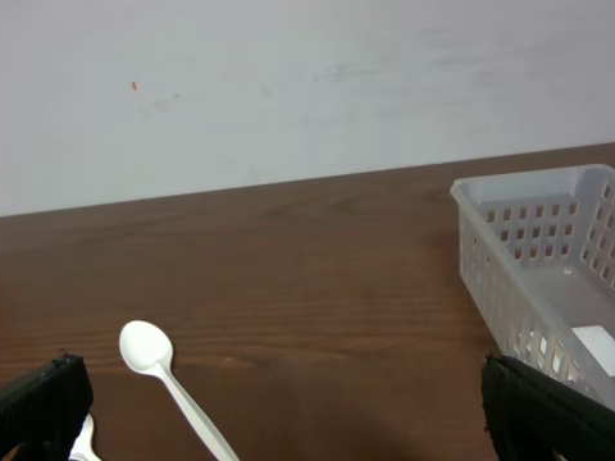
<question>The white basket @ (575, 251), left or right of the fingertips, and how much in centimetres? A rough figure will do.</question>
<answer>26 cm right</answer>
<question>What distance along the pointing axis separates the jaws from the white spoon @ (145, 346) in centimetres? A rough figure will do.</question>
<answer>19 cm</answer>
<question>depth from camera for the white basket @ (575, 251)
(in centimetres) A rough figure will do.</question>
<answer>36 cm</answer>
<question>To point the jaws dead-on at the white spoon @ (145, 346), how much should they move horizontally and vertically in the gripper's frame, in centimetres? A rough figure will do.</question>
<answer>11 cm left, 16 cm down</answer>
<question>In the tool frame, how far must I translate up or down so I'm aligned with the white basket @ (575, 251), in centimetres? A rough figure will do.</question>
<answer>10 cm down</answer>
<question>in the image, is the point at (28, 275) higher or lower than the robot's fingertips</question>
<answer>higher</answer>
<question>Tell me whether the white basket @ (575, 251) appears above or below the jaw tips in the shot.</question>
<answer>above</answer>
